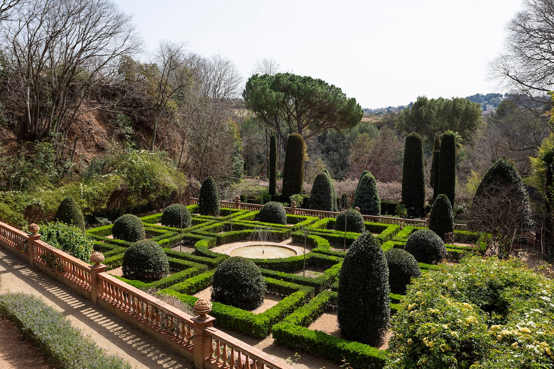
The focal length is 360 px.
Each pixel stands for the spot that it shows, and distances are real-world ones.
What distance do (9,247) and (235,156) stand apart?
21426 millimetres

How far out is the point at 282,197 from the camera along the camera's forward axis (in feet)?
87.3

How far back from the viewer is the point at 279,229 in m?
17.3

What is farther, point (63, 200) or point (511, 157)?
point (511, 157)

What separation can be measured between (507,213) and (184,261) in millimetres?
12237

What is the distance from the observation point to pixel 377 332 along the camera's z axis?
316 inches

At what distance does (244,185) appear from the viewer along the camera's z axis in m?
32.5

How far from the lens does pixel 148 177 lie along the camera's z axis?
2122cm

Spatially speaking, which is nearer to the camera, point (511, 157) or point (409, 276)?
point (409, 276)

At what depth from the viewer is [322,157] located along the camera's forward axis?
46125 mm

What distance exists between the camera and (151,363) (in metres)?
7.07

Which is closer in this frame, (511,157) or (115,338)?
(115,338)

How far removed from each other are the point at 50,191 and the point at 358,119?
25553 millimetres

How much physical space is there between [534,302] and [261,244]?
11447mm

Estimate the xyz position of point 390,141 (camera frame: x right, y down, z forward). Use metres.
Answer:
(11.59, -4.37, 36.81)

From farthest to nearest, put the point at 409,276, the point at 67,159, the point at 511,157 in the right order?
the point at 511,157 → the point at 67,159 → the point at 409,276

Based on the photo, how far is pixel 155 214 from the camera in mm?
19688

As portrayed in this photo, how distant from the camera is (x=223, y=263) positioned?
1001cm

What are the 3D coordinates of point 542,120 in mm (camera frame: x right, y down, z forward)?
(17058, -4135, 23109)

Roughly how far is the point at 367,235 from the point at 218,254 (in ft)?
21.9

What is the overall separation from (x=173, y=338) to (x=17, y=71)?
1873 centimetres

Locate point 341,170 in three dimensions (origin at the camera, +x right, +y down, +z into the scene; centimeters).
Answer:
(798, -174, 4459)

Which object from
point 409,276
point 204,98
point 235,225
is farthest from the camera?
point 204,98
